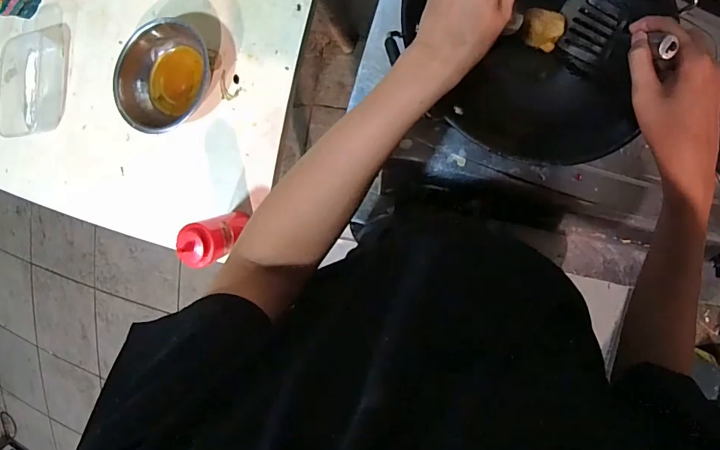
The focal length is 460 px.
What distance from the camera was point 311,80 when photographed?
150.1cm

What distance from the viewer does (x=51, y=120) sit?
0.777 metres

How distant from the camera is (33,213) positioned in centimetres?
166.7

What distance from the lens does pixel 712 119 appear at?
251mm

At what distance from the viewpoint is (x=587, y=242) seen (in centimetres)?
66.4

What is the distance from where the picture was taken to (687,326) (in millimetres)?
313

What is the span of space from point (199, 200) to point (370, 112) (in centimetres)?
50.1

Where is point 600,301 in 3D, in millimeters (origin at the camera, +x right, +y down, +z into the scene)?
(421, 146, 736)

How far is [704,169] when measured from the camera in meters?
0.259

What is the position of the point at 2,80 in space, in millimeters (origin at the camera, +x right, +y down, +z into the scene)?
(-826, -285, 776)

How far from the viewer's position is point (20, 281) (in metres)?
1.692

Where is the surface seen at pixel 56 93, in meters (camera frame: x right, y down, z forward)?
(-0.627, -0.240, 0.765)

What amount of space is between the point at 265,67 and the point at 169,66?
0.188m

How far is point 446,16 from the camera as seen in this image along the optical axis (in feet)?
1.096
